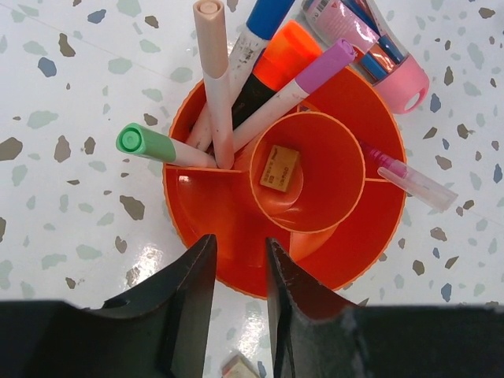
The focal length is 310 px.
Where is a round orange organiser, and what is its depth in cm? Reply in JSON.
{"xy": [336, 216], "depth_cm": 16.5}
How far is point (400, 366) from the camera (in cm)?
3.0
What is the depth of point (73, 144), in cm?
24.4
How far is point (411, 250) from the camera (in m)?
0.30
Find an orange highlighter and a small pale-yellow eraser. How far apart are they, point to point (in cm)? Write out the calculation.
Orange highlighter: at (293, 49), depth ≈ 15.9 cm
Small pale-yellow eraser: at (282, 161), depth ≈ 22.9 cm
Offset in the image plane ≈ 5.2 cm
Depth offset = 22.9 - 15.9 = 7.0 cm
Straight-line distance = √(offset in the image plane² + depth offset²) = √(5.2² + 7.0²) = 8.7 cm
